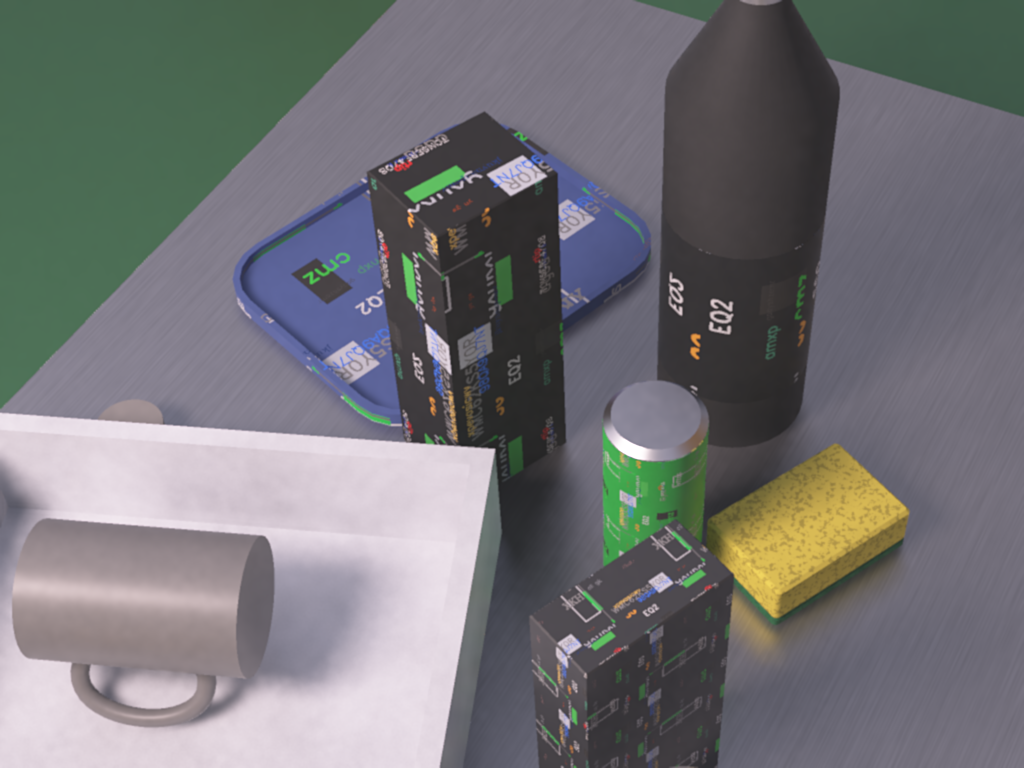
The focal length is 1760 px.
the mug at (144, 607) camera depth: 865 mm
more remote of the sponge at (807, 532) and the surface at (161, 77): the surface at (161, 77)
distance camera to the can at (652, 463): 865 mm
